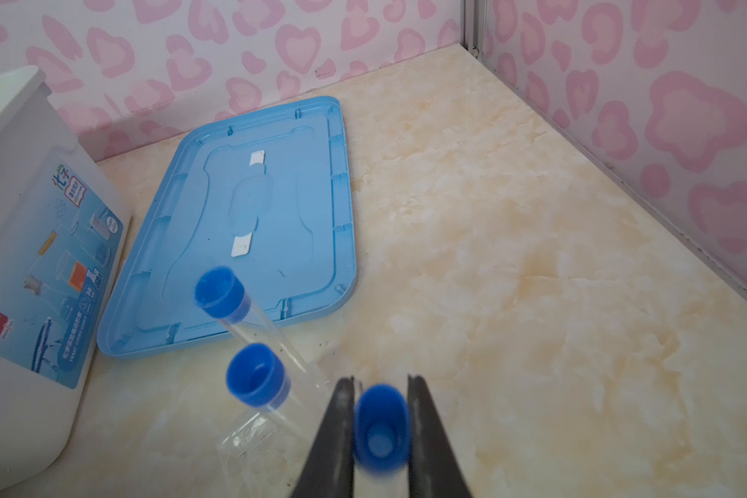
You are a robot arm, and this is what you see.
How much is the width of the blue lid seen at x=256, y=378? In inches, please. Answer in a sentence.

The estimated width of the blue lid seen at x=256, y=378 is 0.8 in.

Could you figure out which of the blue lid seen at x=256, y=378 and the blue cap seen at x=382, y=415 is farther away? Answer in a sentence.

From the camera's viewpoint, the farther of the blue lid seen at x=256, y=378 and the blue cap seen at x=382, y=415 is the blue lid.

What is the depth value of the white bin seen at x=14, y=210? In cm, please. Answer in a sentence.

The white bin seen at x=14, y=210 sits 26.1 cm from the camera.

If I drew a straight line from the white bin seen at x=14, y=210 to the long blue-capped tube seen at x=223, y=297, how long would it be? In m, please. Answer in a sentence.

A string stretched from the white bin seen at x=14, y=210 to the long blue-capped tube seen at x=223, y=297 would measure 0.266 m.

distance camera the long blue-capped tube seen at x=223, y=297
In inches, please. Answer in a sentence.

From the lens, the long blue-capped tube seen at x=223, y=297 is about 4.9 in away.

